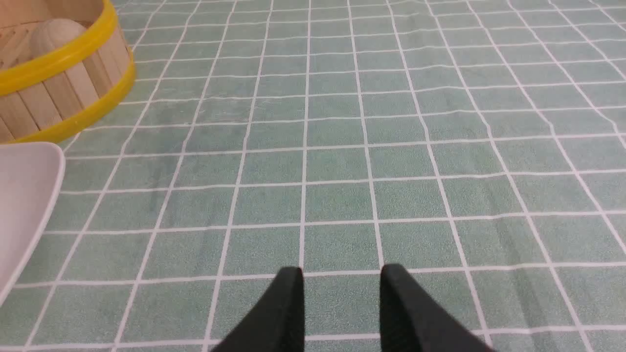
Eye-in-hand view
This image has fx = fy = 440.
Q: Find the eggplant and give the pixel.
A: I can't find the eggplant in this picture.
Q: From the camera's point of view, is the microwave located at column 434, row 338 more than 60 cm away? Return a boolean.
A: This image doesn't seem to have a microwave in it.
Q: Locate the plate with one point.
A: column 24, row 196
